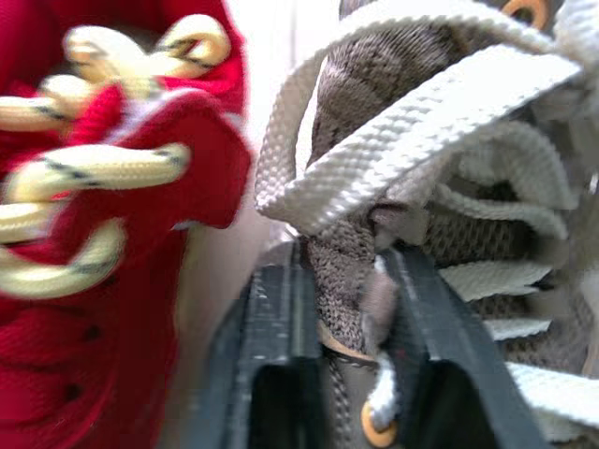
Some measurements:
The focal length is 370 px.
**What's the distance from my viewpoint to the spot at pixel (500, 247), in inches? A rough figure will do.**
~3 inches.

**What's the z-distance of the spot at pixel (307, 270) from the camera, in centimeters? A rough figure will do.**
~8 centimeters.

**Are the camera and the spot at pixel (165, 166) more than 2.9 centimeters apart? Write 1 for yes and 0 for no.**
1

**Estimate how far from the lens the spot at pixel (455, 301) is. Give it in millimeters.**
~66 millimeters.

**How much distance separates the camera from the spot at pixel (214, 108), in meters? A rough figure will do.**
~0.07 meters.

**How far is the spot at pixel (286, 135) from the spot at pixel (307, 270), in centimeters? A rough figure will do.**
~3 centimeters.

